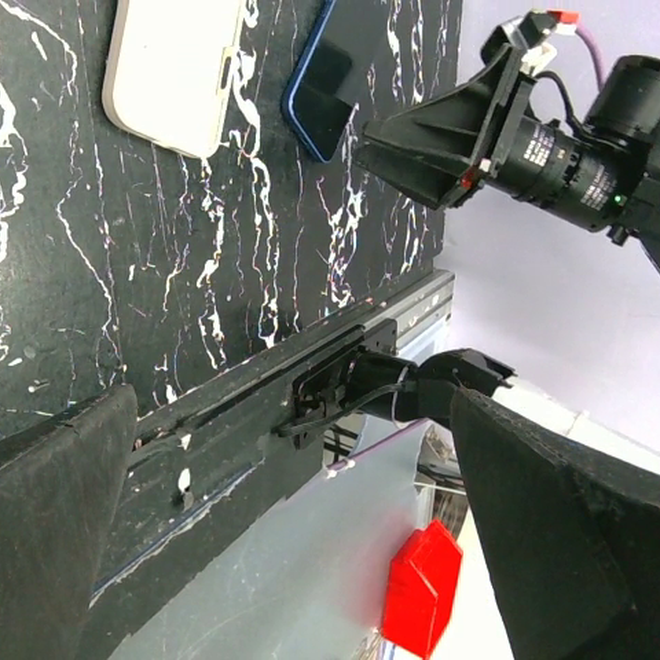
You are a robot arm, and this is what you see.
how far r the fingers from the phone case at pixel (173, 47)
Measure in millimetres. ~226 millimeters
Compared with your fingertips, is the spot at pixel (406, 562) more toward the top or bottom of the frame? bottom
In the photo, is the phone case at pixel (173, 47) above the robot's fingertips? yes
